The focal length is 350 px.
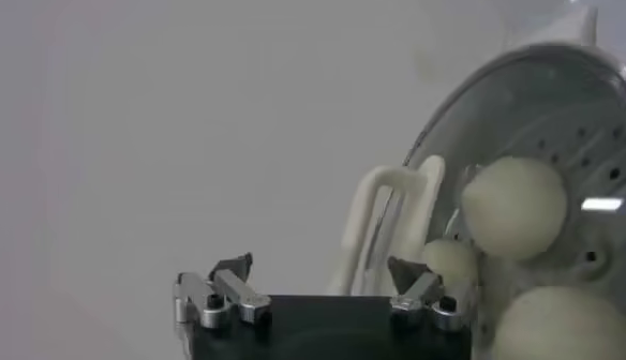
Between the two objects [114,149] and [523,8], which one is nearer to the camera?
[114,149]

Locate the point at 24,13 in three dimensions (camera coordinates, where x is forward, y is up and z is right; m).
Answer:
(0.523, 0.254, -0.440)

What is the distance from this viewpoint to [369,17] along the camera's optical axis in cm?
60.4

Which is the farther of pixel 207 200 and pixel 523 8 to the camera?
pixel 523 8

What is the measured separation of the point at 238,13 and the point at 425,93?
1.129 feet

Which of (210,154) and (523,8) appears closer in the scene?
(210,154)

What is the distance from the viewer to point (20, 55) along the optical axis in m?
0.526

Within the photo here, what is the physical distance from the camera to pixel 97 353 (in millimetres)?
533

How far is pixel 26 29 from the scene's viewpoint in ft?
1.724

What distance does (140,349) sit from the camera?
21.34 inches

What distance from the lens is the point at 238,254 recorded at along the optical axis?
0.576 meters

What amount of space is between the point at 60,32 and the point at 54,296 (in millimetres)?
410

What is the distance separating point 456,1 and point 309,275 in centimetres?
54.9

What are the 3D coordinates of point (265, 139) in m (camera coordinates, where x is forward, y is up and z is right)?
(0.593, 0.068, -0.081)

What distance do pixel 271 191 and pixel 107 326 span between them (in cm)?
32.8

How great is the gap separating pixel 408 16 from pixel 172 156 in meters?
0.472

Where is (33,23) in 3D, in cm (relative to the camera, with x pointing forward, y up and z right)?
(52.8, 24.1, -42.9)

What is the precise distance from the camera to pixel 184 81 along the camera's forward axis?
571 mm

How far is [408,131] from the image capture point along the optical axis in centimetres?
60.7

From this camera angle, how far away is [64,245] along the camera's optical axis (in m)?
0.541

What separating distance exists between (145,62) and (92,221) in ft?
0.874
